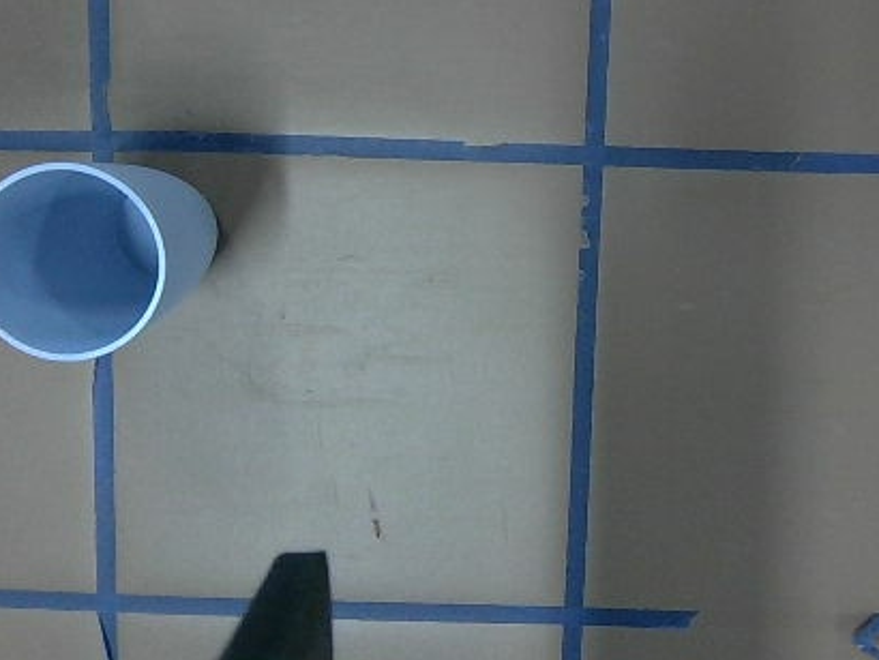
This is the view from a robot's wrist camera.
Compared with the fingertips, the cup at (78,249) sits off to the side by 9 inches to the left.
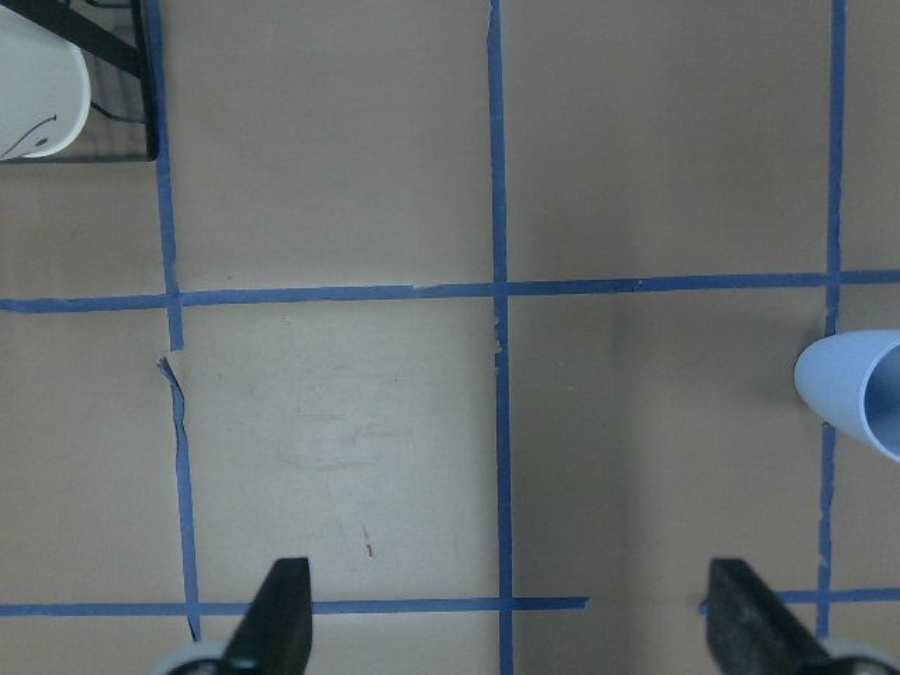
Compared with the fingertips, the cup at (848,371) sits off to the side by 9 inches to the right.
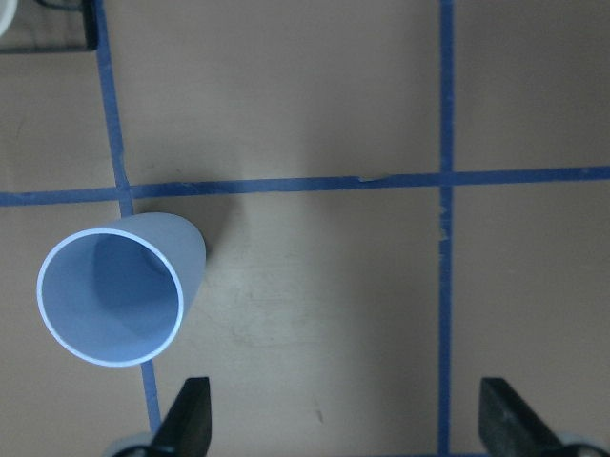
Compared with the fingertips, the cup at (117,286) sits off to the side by 6 inches to the left.
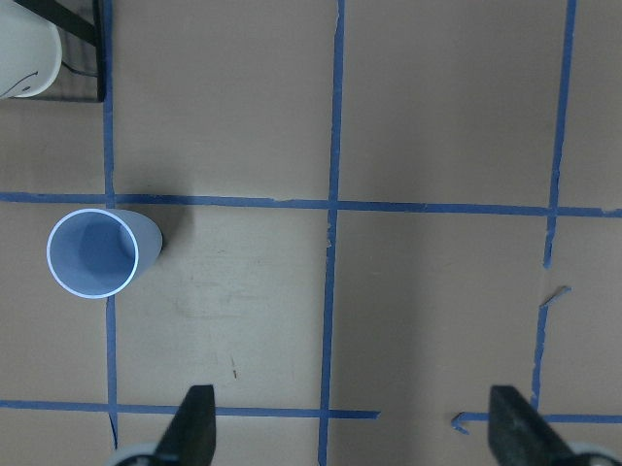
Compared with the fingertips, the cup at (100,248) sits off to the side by 9 inches to the left.
